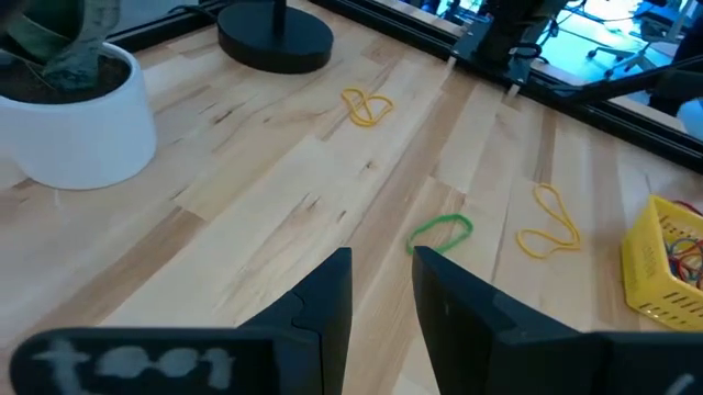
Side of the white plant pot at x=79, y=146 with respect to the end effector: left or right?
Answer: Left
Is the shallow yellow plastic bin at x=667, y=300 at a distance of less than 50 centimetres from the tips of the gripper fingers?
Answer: Yes
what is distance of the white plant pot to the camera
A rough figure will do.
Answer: Approximately 24 centimetres
